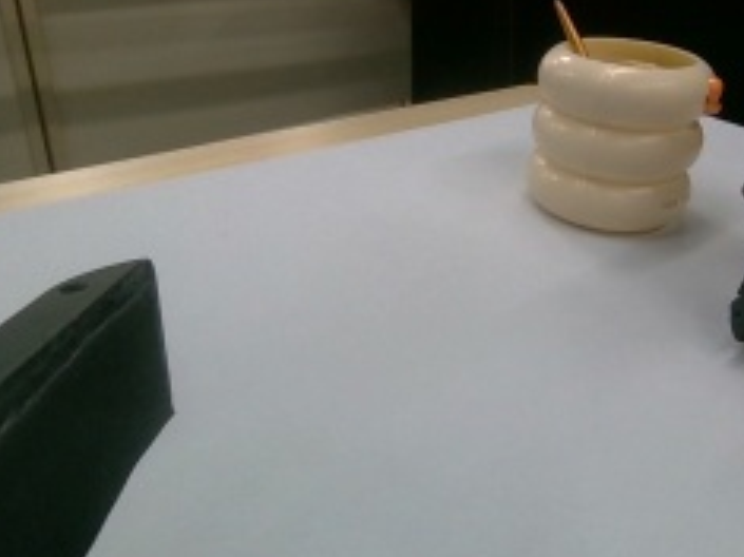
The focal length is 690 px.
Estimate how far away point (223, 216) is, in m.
0.407
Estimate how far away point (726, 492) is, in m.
0.240
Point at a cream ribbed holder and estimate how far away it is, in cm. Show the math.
Position in the image: (618, 134)
Endpoints: (532, 123), (701, 146)
Span in the image = √((701 − 532)² + (146 − 123)²) = 171 px
Real span ≈ 9.8 cm
Distance from the camera = focal length × real span / span in the image = 690 × 9.8 / 171 = 39.5 cm
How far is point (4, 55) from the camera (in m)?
1.296
